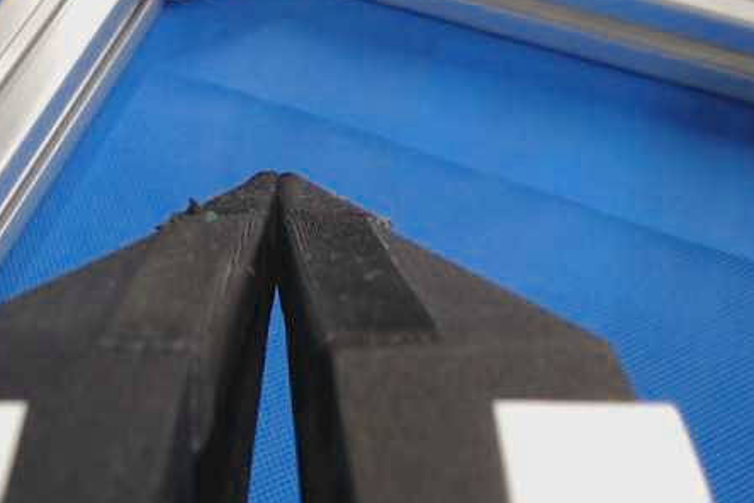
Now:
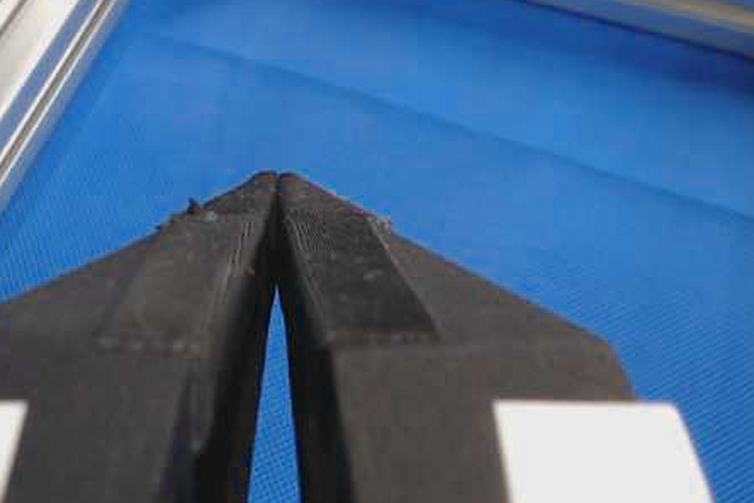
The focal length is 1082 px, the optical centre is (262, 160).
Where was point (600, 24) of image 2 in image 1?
[603, 69]
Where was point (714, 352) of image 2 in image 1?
[714, 394]
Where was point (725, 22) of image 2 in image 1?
[727, 69]
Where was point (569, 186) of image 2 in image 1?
[572, 227]
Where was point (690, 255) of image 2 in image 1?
[691, 297]
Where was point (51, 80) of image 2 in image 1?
[65, 114]
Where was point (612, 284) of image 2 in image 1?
[613, 325]
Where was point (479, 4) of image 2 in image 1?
[485, 46]
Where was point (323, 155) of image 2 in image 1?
hidden
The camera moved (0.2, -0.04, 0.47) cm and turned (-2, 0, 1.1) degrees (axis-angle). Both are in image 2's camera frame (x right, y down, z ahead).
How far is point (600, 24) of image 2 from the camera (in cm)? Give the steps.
Same point in image 1: (603, 69)
Lens distortion: small
With the camera's turn undone = (603, 69) rotated by (2, 0, -1.1) degrees = (602, 24)
Parallax in x = 602 - 600 = 2 px, too small to triangulate
Depth by eye ~ 32.1 cm
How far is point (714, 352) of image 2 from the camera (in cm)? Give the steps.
Same point in image 1: (714, 394)
Lens distortion: small
With the camera's turn undone = (714, 394) rotated by (2, 0, -1.1) degrees = (715, 346)
Parallax in y = 346 - 352 = -6 px, too small to triangulate
Depth by eye ~ 25.1 cm
